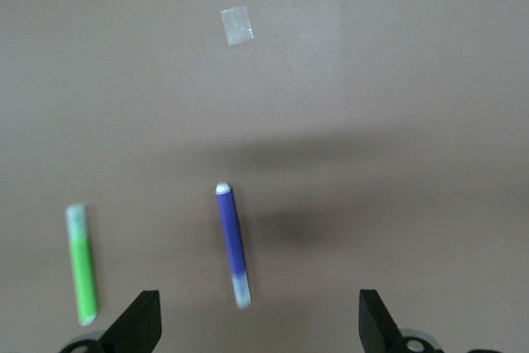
- Suppose the purple pen seen at (232,245) gets towed away from the green pen seen at (83,262). Which side of the purple pen seen at (232,245) is at the back, left or right?
= left
- Switching this landscape shot to portrait by rotating it 90 degrees to the left, is the purple pen seen at (232,245) below or above the green pen seen at (83,262)?
= above
